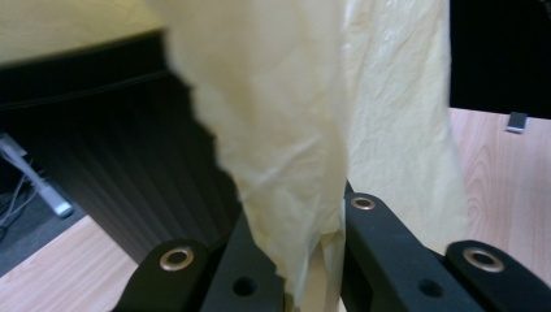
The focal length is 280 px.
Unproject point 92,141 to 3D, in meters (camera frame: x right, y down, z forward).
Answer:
(-0.084, -0.007, 0.130)

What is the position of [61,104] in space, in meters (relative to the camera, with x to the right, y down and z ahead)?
(-0.087, -0.021, 0.114)

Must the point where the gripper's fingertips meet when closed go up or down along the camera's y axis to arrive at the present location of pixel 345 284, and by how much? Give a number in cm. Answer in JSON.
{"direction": "down", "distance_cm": 2.5}

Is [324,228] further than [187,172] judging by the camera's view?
No

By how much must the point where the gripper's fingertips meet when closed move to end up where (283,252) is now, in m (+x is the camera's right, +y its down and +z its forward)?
(-0.008, 0.015, -0.049)

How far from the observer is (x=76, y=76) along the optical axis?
9.9 centimetres

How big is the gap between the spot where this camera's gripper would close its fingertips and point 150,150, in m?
0.074

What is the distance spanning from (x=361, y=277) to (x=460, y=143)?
45.7 cm

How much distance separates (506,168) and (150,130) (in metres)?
0.444

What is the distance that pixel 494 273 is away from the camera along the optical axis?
0.176ft

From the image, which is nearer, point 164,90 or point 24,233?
point 164,90

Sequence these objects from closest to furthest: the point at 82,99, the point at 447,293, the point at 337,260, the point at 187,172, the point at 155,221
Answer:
the point at 447,293, the point at 337,260, the point at 82,99, the point at 187,172, the point at 155,221

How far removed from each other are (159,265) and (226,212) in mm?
120

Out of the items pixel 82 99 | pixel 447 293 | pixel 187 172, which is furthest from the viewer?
pixel 187 172

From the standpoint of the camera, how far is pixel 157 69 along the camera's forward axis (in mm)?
104

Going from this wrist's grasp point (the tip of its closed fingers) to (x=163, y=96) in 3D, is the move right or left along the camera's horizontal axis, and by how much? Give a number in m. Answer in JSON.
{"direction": "left", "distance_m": 0.055}

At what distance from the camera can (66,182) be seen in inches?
6.34

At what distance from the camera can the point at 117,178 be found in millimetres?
150

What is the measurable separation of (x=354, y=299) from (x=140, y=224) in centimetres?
16.1

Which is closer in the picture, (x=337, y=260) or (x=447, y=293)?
(x=447, y=293)

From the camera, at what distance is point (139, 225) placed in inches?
7.30

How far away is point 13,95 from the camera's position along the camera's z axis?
0.333ft

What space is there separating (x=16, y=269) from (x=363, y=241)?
504 mm

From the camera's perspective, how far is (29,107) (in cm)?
10.6

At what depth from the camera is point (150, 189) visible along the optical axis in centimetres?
15.7

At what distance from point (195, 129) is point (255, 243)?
0.258 ft

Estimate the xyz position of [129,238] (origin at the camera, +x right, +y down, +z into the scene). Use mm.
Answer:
(-105, 59, 201)
